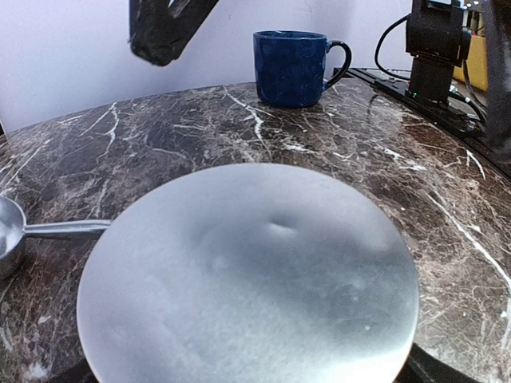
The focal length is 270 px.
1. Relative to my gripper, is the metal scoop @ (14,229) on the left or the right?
left
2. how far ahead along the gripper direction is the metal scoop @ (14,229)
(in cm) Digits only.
4.7
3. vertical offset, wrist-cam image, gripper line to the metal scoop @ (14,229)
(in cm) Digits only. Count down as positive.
-1.2
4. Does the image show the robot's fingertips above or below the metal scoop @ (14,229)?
below
